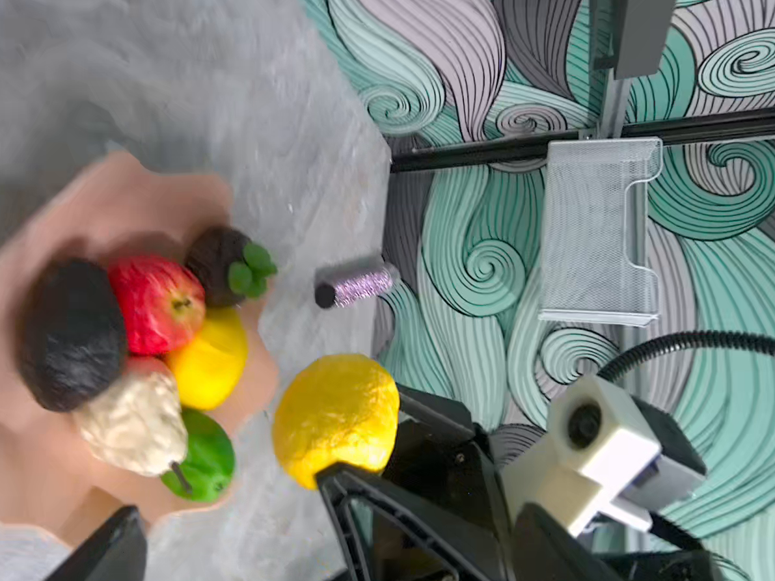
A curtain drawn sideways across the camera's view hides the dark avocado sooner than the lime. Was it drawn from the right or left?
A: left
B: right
A
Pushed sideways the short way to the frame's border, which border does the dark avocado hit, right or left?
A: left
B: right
A
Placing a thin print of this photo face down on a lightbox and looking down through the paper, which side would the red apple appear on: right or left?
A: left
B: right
B
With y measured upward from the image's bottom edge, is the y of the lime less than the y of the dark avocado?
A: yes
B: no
A
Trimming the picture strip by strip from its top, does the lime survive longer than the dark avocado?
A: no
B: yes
B
